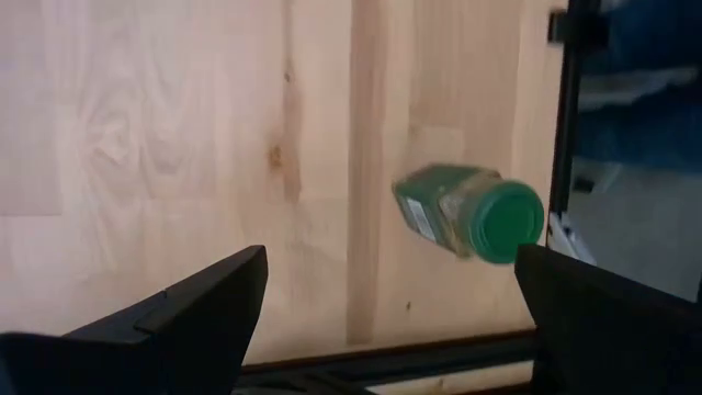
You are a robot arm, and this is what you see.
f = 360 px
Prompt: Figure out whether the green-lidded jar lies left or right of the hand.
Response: The lateral correction needed for the green-lidded jar is to the right.

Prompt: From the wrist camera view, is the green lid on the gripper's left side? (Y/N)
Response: N

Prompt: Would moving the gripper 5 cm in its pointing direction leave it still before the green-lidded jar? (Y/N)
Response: Y

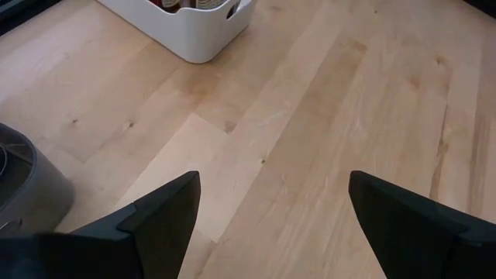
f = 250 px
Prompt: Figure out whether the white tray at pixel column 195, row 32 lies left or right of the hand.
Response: The lateral correction needed for the white tray is to the left.

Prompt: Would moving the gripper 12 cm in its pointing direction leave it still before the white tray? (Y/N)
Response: Y

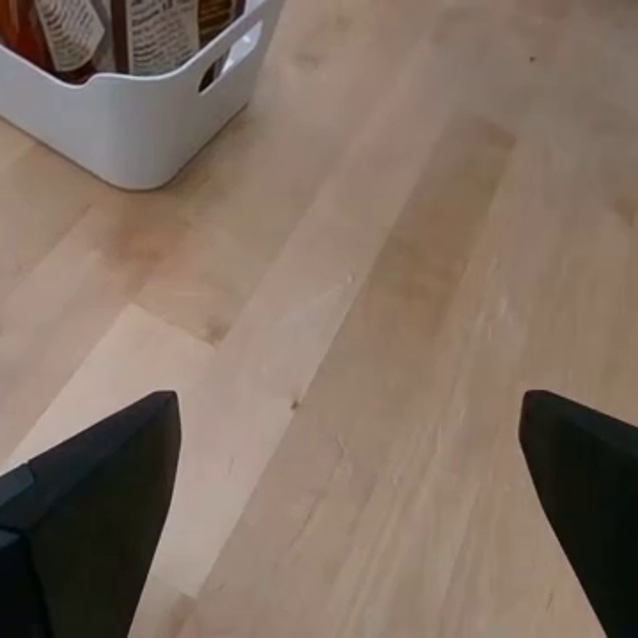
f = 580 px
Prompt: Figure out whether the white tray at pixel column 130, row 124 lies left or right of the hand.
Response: The lateral correction needed for the white tray is to the left.

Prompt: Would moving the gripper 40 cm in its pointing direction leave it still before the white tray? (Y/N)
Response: N

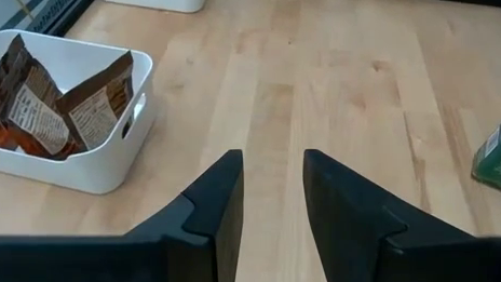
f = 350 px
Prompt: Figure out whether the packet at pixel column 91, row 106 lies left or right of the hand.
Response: The lateral correction needed for the packet at pixel column 91, row 106 is to the left.

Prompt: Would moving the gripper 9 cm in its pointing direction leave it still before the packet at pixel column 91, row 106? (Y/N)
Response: Y

